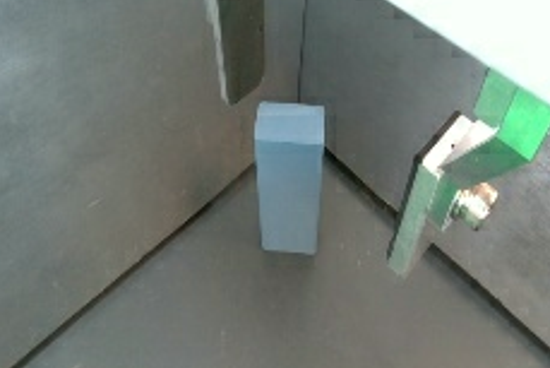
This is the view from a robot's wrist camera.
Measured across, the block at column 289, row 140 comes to 5cm.
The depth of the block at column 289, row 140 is 26cm.
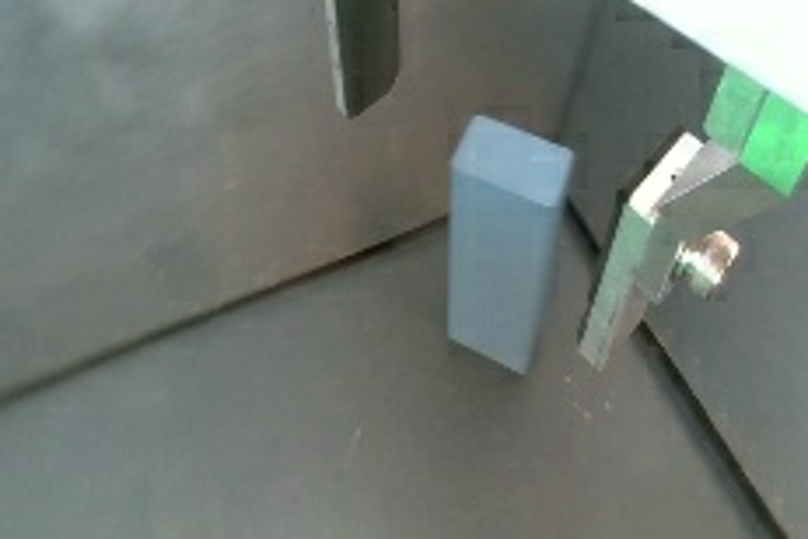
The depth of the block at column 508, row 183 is 24cm.
